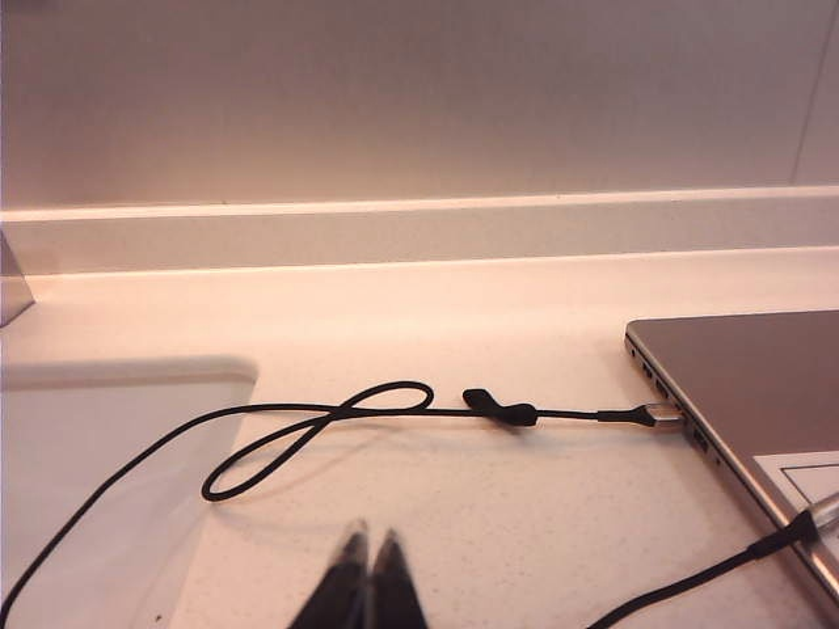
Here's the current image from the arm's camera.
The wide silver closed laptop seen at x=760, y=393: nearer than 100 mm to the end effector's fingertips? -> No
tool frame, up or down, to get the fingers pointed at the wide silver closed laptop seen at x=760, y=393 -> Down
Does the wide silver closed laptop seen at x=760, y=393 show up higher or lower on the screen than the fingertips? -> Higher
